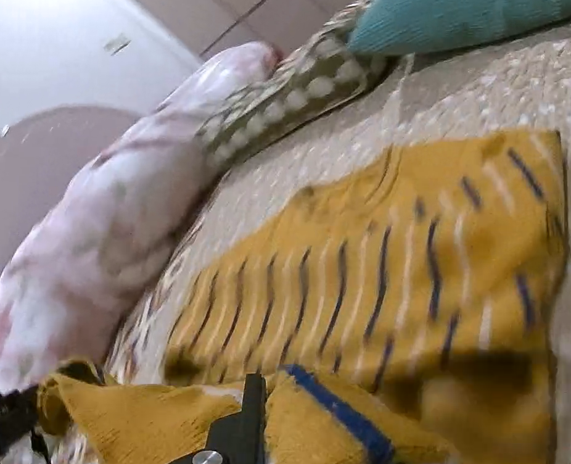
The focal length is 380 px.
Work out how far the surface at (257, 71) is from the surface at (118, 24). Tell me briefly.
Close to 1.421 m.
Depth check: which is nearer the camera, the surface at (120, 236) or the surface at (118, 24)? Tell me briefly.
The surface at (120, 236) is closer.
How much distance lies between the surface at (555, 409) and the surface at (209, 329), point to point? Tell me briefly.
0.285 m or so.
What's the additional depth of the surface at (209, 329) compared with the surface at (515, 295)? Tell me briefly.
That's about 0.178 m.
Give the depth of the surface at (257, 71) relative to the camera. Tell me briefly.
That's 1.117 m.
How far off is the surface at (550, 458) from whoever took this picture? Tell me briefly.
I'd say 0.116 m.
